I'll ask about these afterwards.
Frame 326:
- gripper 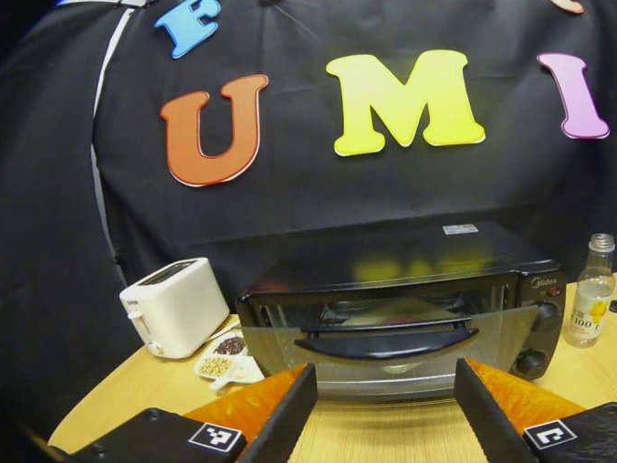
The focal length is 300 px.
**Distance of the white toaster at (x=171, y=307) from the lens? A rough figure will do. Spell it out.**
four hundred seventy-six millimetres

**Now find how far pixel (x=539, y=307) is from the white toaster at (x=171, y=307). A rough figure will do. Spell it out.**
five hundred forty-five millimetres

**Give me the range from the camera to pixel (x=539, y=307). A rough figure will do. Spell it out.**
one hundred ninety-seven millimetres

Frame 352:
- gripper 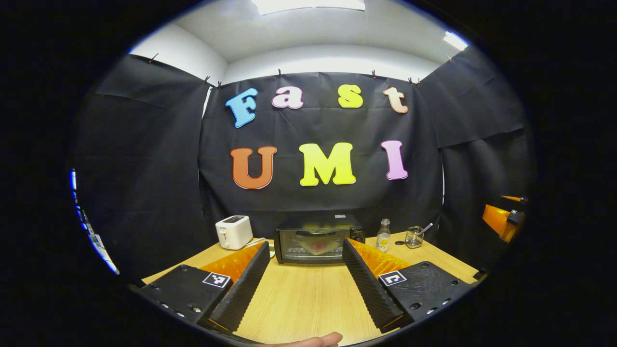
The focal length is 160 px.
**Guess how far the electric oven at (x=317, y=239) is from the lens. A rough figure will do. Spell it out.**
five hundred twenty millimetres

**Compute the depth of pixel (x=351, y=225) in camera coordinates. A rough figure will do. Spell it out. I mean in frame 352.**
five hundred twenty-one millimetres

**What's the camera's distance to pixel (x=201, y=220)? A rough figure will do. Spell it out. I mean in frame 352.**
eight hundred seventeen millimetres

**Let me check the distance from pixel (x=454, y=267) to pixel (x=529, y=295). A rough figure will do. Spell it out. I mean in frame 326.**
eighty-one millimetres

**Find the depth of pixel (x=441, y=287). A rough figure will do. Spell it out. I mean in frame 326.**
two hundred twenty-seven millimetres

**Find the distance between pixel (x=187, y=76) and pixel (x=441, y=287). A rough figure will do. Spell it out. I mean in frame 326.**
eight hundred thirty-nine millimetres

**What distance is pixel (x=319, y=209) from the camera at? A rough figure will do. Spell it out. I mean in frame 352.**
nine hundred two millimetres

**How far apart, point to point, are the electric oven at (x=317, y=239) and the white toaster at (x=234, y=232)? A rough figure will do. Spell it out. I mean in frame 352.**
four hundred millimetres

